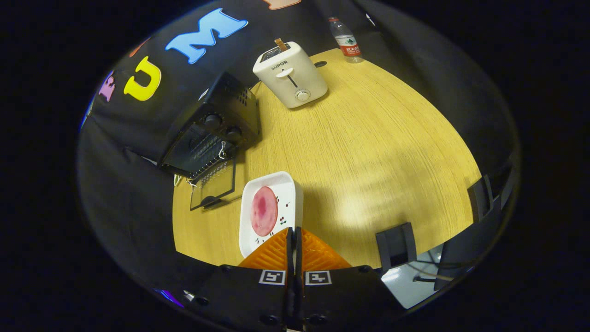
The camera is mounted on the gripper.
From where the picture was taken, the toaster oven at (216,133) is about thirty-one centimetres away.
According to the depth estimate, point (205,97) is twenty-four centimetres from the camera.
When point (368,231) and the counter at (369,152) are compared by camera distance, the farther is the counter at (369,152).
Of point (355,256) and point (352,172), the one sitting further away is point (352,172).
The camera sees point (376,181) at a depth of twenty-one centimetres.
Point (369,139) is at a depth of twenty-four centimetres.
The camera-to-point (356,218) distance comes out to twenty centimetres.
